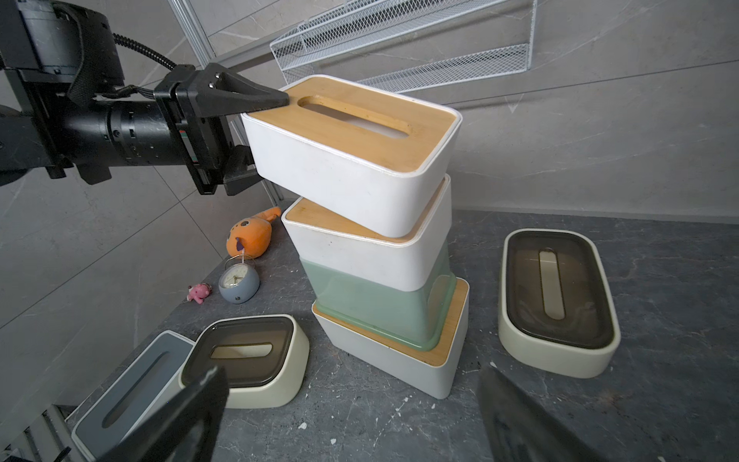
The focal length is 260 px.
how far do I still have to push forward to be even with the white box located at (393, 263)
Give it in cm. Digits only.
14.5
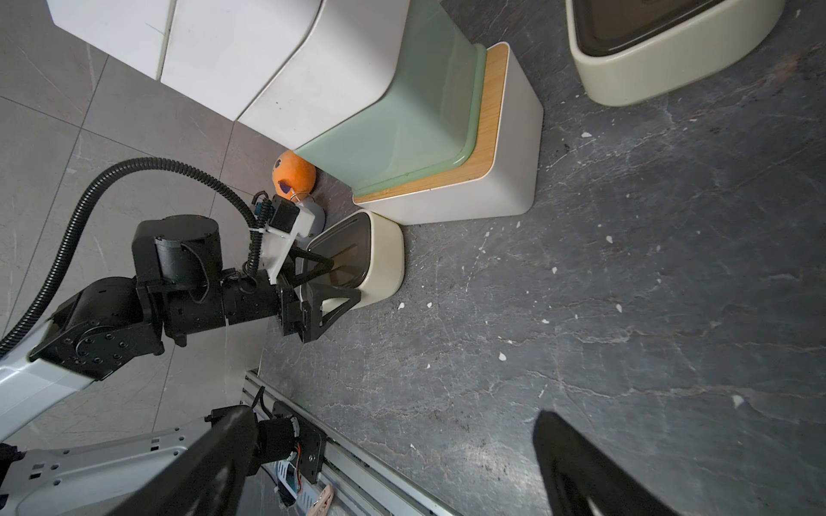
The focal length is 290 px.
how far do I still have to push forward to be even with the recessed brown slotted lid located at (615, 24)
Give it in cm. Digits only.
21.8
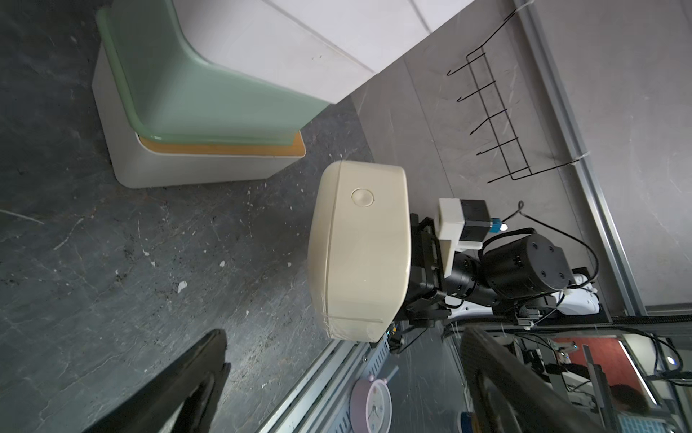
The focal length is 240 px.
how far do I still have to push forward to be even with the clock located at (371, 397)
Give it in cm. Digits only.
18.7
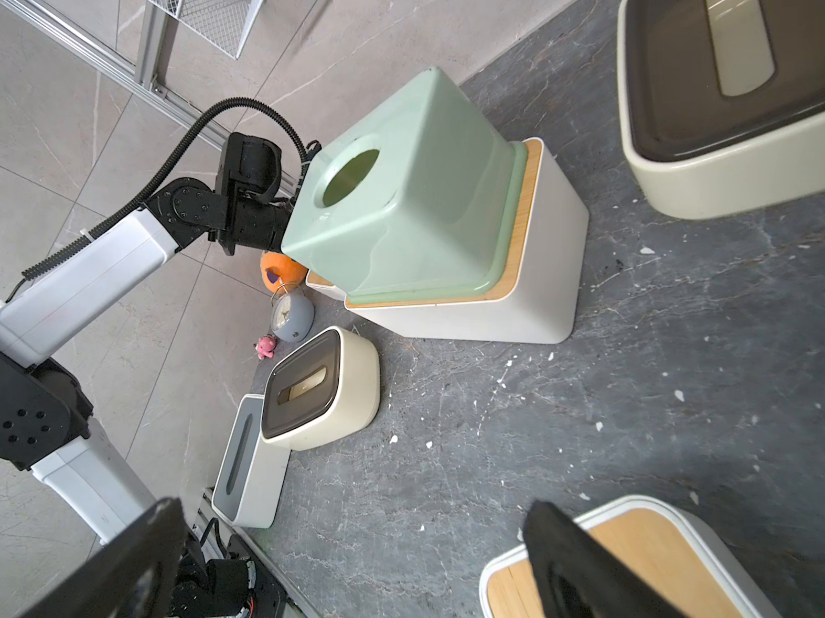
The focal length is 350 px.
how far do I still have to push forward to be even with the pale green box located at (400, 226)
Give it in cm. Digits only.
16.2
